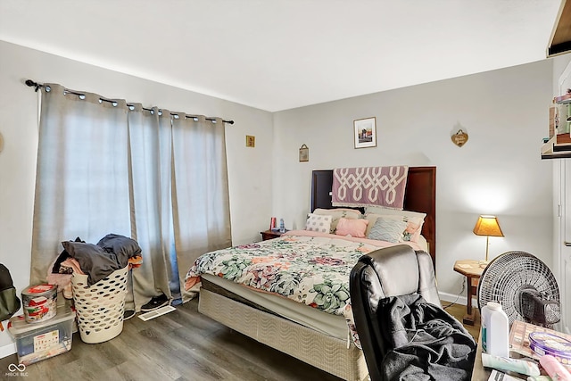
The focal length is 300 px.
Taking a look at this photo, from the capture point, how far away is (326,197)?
4305mm

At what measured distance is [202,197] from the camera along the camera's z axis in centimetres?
380

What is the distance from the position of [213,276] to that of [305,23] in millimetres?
2166

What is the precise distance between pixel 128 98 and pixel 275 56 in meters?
1.67

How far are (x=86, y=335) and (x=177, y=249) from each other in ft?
3.93

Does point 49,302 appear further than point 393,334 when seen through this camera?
Yes

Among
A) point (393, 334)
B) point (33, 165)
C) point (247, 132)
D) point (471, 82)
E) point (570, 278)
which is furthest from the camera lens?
point (247, 132)

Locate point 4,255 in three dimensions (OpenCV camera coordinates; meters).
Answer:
(-2.27, 0.52, 2.41)

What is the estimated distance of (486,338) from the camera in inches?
37.5

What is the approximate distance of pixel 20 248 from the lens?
2.49 meters

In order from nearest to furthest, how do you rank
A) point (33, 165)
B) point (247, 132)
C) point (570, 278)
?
point (570, 278), point (33, 165), point (247, 132)

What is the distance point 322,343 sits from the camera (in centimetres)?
195

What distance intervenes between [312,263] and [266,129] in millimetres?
2917

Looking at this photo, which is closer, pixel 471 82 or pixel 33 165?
pixel 33 165

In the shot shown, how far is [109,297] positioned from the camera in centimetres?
259

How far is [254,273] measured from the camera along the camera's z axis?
7.63ft

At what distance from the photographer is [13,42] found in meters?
2.44

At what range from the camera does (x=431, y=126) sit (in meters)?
3.48

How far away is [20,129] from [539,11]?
13.1 ft

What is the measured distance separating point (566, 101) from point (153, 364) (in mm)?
2807

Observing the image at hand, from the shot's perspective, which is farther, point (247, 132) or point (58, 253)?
point (247, 132)

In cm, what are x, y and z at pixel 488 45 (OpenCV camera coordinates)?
(172, -122, 253)

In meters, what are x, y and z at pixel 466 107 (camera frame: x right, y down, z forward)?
(1.96, -0.90, 3.24)
